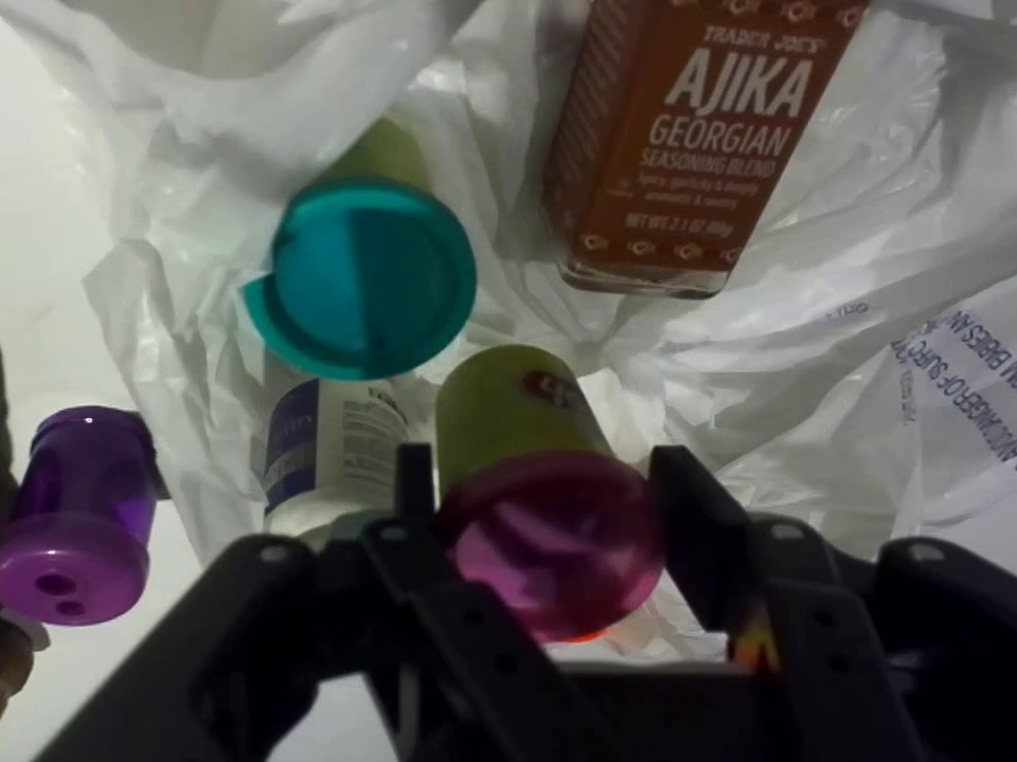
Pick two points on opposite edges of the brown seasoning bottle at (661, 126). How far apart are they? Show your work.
Physical size ≈ 5.3 cm
Opposite edges: (566, 99), (788, 162)
Size in the image = √((788 - 566)² + (162 - 99)²) = 231 px
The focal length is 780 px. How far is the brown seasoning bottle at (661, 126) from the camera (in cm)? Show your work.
Distance from the camera = focal length · physical size / size in the image = 780 · 5.3 / 231 = 17.9 cm
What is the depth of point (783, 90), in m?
0.163
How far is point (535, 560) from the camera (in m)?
0.136
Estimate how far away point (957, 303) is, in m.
0.241
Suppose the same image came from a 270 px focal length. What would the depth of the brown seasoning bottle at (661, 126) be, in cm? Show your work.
Distance from the camera = focal length · physical size / size in the image = 270 · 5.3 / 231 = 6.2 cm
